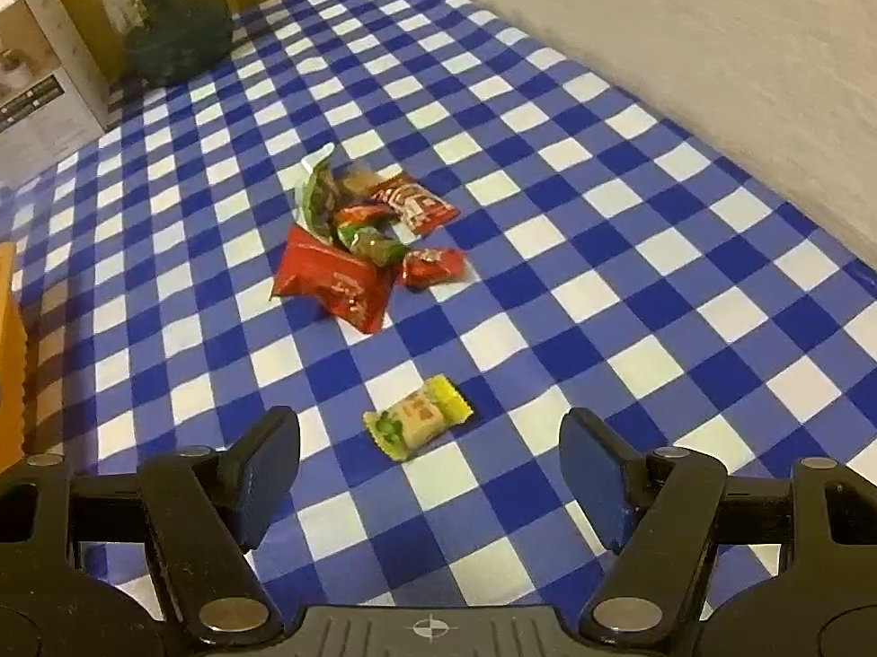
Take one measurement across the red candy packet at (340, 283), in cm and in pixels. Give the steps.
Physical size ≈ 6.3 cm
Edge pixels: (282, 259), (387, 303)
Size in pixels = √((387 - 282)² + (303 - 259)²) = 114 px
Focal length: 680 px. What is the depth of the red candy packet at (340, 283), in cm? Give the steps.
Distance = focal length · physical size / size in pixels = 680 · 6.3 / 114 = 37.6 cm
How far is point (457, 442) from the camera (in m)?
0.304
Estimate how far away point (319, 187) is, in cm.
43.6
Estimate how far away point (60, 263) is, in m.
0.501
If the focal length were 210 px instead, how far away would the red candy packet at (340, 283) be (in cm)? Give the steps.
Distance = focal length · physical size / size in pixels = 210 · 6.3 / 114 = 11.6 cm
